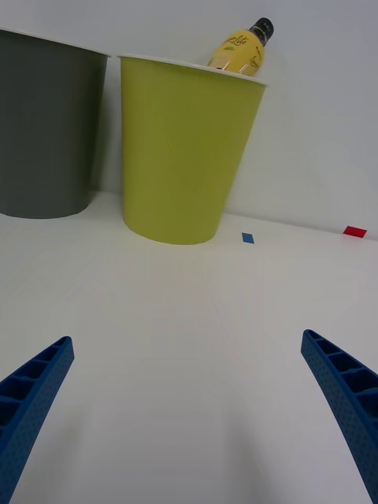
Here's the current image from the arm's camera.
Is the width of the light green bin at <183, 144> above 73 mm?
yes
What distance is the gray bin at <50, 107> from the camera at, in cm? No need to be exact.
roughly 38 cm
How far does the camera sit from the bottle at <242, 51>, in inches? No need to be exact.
roughly 17 in
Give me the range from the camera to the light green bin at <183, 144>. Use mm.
roughly 381 mm
